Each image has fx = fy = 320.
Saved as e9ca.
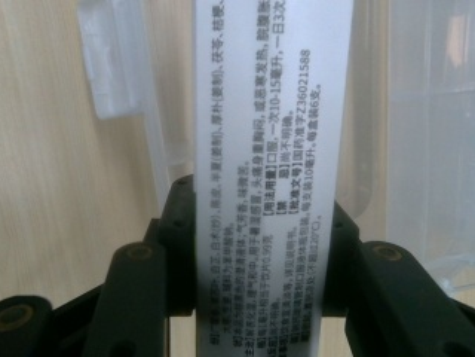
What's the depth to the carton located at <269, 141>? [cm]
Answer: 6.4
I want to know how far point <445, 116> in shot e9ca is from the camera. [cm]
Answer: 31.0
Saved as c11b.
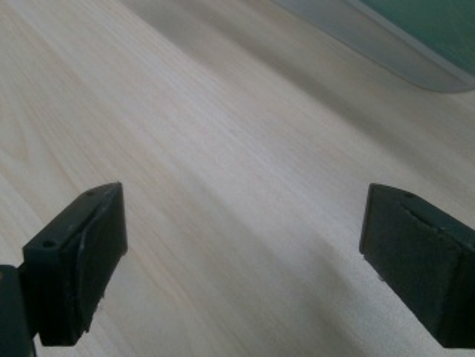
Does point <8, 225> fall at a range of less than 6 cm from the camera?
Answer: no
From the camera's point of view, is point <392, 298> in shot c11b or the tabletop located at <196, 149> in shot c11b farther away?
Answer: tabletop located at <196, 149> in shot c11b
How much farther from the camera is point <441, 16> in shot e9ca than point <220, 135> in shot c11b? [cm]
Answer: 13.1
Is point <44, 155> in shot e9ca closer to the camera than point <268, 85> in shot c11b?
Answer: no
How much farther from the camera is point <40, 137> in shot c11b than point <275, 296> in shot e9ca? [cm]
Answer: 8.2
